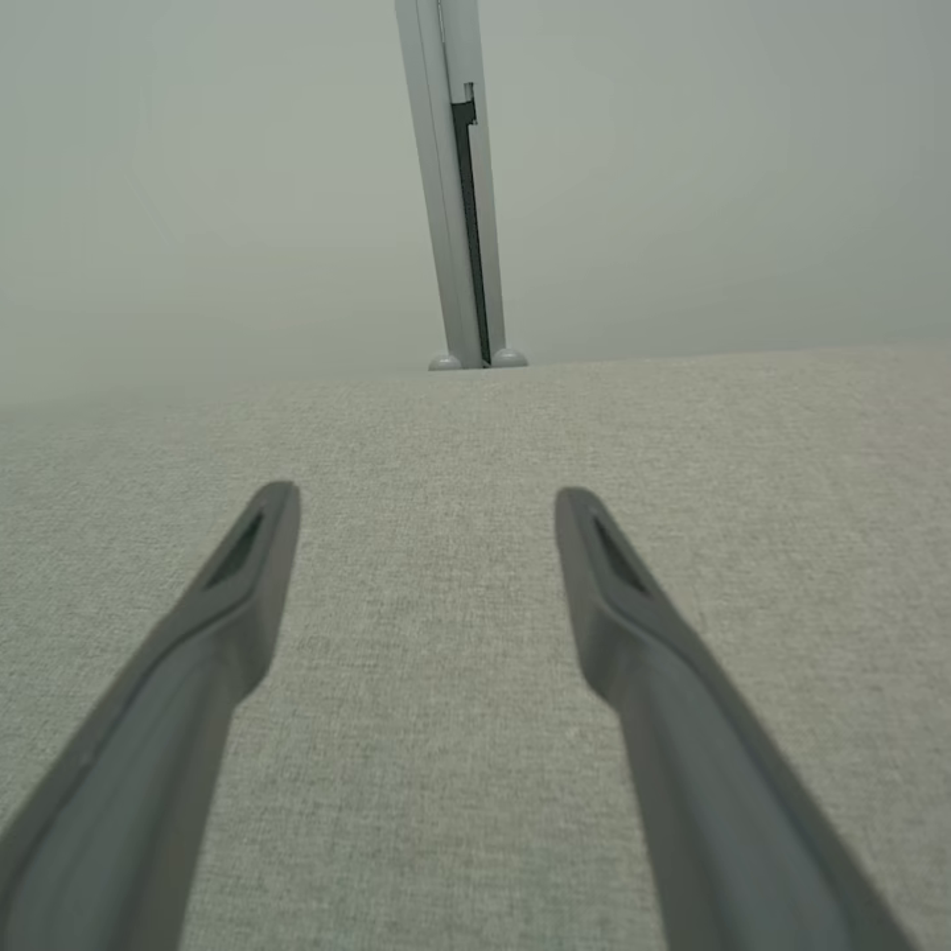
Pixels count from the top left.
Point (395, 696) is 0.0 in above the table.
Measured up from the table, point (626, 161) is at 1.9 in.
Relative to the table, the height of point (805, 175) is 0.9 in.
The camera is 6.8 in above the table.
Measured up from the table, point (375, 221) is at 0.7 in.
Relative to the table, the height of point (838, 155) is 1.5 in.
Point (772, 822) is 4.3 in above the table.
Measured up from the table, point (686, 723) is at 4.3 in.
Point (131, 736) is 4.7 in above the table.
